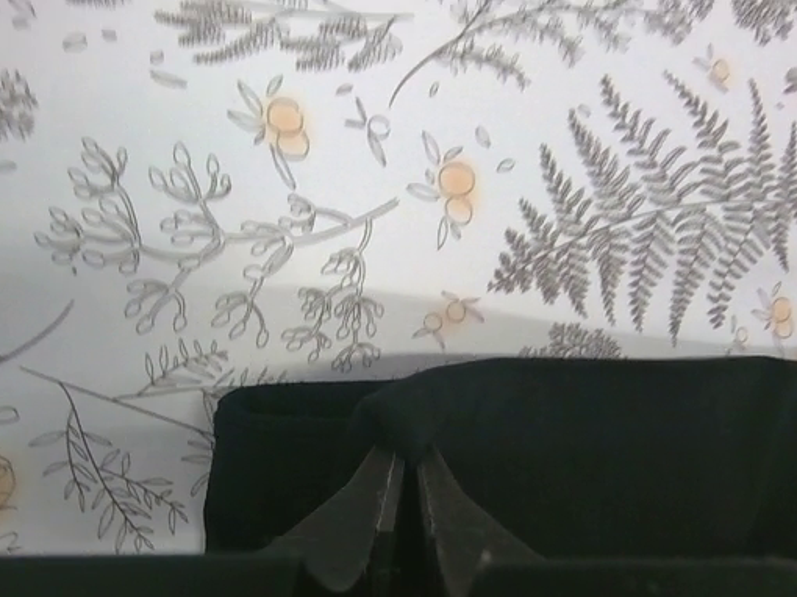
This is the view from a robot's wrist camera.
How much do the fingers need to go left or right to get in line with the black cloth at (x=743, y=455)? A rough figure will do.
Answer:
13 cm right
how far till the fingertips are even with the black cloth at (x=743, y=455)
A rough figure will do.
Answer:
5 cm
